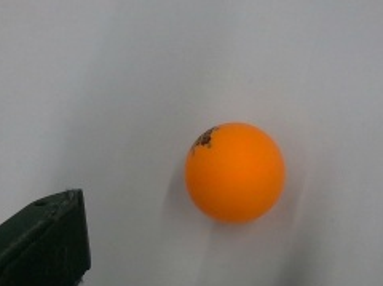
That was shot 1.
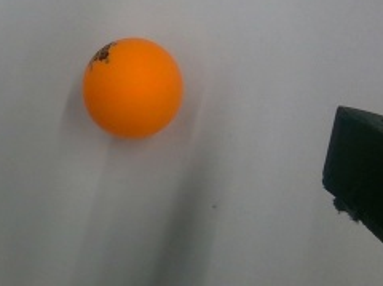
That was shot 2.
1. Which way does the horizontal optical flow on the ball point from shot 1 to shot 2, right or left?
Left
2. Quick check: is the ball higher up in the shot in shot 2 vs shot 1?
Yes
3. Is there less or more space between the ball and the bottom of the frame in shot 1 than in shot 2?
Less
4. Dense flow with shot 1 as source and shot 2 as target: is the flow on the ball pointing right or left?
Left
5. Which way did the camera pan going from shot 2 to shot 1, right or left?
Left
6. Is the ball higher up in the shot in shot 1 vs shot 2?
No
